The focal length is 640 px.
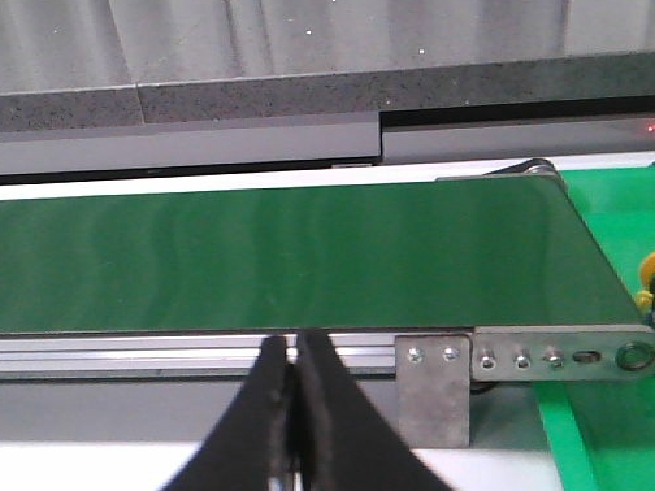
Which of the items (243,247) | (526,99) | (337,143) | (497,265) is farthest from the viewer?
(337,143)

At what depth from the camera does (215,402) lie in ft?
1.198

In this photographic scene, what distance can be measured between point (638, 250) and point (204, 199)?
0.302m

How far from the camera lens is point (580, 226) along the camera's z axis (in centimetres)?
36.5

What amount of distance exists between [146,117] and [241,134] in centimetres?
9.0

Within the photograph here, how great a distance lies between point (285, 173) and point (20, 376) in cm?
34.1

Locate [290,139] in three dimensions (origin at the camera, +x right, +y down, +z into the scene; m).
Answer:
(-0.035, -0.101, 0.607)

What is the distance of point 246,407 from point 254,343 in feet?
0.718

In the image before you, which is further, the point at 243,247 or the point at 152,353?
the point at 243,247

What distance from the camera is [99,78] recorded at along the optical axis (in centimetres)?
59.2

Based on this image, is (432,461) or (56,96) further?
(56,96)

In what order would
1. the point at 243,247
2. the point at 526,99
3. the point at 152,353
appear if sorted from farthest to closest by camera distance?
the point at 526,99, the point at 243,247, the point at 152,353

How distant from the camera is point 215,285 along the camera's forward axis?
337 mm

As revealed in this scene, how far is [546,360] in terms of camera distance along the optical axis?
0.293 m

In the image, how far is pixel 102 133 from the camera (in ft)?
1.982

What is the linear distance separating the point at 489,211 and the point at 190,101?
0.310 meters

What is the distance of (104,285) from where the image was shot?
0.343 meters

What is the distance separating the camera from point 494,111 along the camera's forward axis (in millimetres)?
598

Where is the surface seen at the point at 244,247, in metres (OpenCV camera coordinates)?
(-0.048, 0.001, 0.367)

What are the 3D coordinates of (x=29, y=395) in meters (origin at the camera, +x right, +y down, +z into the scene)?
(-0.176, 0.088, 0.377)

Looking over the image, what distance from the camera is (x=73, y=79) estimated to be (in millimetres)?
594

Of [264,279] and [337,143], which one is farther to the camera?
[337,143]

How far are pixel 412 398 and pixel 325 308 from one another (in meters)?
0.059
